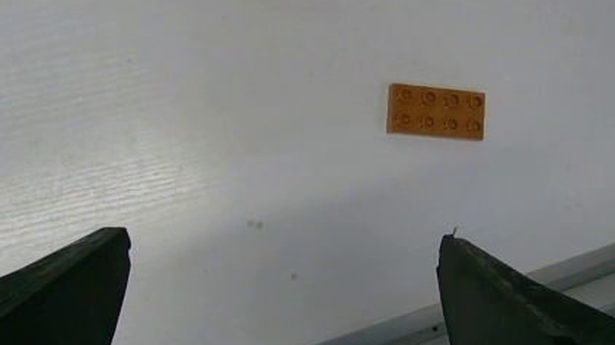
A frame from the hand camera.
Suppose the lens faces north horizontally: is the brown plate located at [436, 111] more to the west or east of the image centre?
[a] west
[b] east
b
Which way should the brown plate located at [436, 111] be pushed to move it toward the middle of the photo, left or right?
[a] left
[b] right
a
